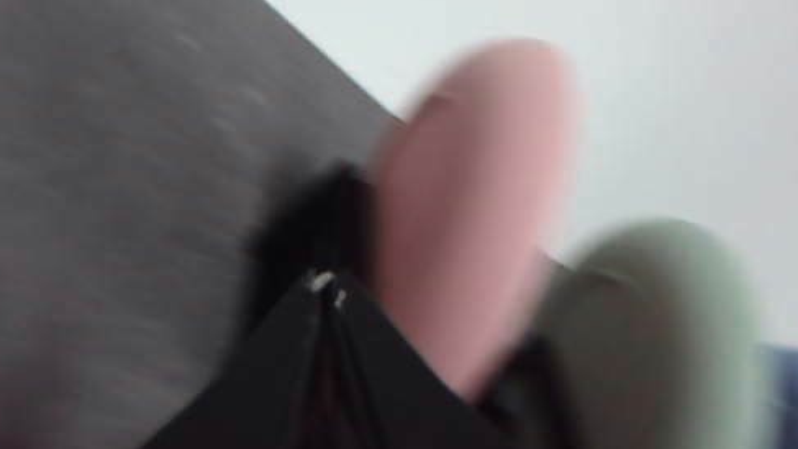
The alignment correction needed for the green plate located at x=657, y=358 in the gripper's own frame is 15.4 cm to the right and 15.6 cm down.
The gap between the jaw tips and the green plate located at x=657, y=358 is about 28.6 cm.
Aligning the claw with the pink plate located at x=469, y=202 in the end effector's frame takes 5.2 cm to the right and 5.6 cm down.
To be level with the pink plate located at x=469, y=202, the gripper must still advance 14.5 cm.
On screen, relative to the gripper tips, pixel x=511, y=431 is lower.
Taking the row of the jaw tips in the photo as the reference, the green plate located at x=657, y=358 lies below it.
